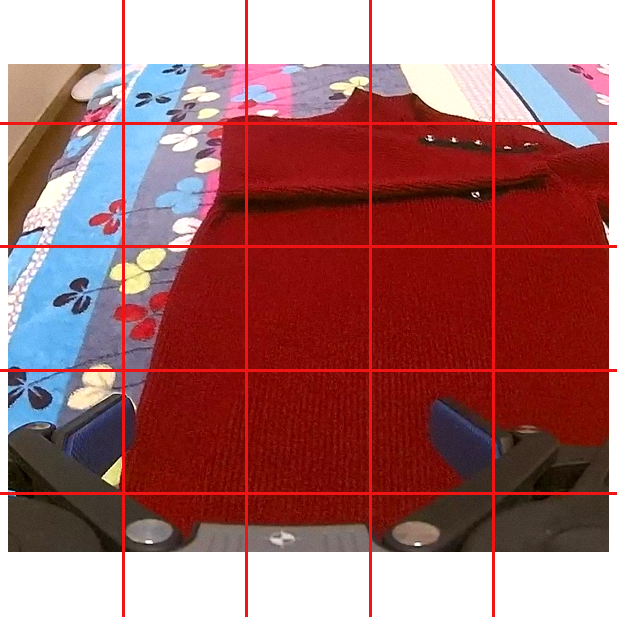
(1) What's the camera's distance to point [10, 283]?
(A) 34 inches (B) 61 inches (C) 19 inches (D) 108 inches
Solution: (C)
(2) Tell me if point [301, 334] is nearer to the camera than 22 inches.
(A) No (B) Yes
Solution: (B)
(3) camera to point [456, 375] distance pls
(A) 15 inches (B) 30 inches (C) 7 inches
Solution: (A)
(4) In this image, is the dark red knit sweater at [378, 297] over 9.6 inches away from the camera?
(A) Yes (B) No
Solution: (A)
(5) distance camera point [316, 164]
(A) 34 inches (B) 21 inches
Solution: (B)
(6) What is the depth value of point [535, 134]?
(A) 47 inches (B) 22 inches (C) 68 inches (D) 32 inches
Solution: (B)
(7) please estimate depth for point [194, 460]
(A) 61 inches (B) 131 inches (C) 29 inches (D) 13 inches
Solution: (D)
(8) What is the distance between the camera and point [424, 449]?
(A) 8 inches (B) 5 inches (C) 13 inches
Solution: (C)
